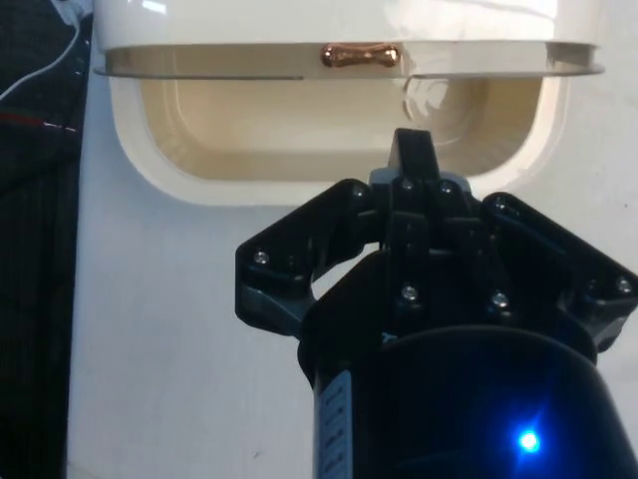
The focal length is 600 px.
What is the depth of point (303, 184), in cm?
48.4
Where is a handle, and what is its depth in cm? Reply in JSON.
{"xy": [360, 54], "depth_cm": 33.5}
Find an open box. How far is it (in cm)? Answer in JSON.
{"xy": [130, 151], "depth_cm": 46.3}
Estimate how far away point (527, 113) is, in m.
0.487
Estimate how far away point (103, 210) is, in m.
0.632
